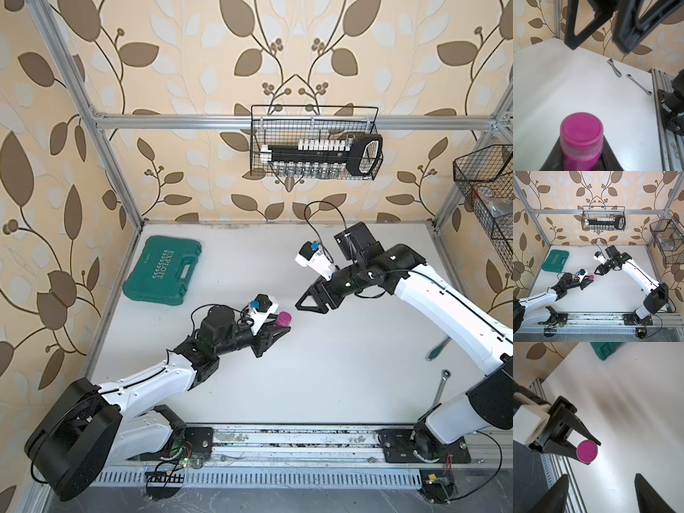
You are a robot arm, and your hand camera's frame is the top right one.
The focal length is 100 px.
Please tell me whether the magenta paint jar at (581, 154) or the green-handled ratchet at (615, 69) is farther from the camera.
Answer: The green-handled ratchet
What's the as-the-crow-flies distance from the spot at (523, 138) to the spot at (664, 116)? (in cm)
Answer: 43.5 cm
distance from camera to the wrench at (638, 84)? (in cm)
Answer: 48.5 cm
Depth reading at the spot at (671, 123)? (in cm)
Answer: 35.2 cm
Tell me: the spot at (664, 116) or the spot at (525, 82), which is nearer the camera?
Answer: The spot at (525, 82)
